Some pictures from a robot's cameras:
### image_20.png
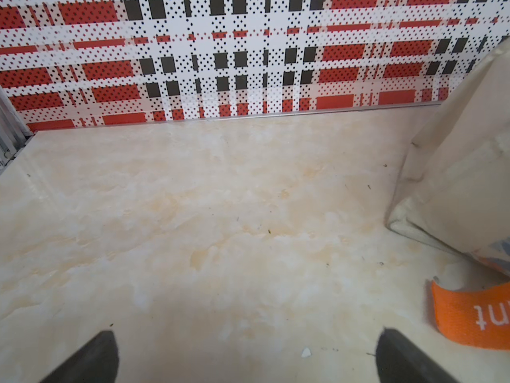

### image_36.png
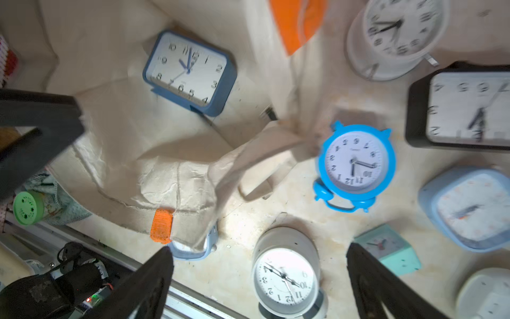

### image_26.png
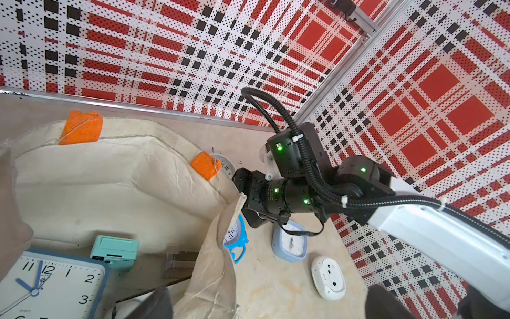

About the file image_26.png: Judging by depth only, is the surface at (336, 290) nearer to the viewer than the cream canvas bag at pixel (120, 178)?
no

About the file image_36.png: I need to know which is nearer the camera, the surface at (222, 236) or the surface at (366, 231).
surface at (366, 231)

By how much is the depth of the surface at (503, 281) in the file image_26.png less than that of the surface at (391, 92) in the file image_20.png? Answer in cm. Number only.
27.2

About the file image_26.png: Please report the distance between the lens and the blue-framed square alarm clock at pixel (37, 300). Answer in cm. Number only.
31.3

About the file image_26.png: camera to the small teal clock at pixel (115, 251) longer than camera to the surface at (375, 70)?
no

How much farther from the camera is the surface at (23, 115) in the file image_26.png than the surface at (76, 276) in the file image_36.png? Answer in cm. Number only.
12.4

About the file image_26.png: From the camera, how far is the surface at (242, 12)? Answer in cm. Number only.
56.8

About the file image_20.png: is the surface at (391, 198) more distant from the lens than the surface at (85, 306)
yes

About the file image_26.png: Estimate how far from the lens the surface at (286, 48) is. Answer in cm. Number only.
70.4

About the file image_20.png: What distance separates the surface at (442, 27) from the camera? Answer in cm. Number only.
43.5

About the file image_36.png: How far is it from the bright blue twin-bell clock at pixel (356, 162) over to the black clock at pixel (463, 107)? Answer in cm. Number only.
15.0

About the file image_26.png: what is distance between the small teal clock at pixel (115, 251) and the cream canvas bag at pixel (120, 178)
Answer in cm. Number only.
10.4

